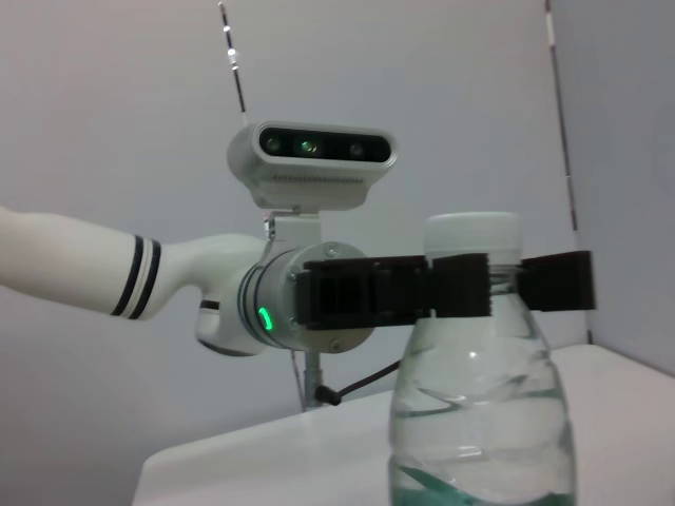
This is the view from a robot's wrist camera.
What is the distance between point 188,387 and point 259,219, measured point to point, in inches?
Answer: Estimated: 9.0 inches.
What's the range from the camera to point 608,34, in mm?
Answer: About 715 millimetres.
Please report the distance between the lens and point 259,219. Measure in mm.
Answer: Close to 800 millimetres.
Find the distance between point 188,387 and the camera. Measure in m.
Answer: The camera is 0.806 metres from point 188,387.
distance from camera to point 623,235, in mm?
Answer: It's about 764 millimetres away.
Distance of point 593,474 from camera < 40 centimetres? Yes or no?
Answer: no
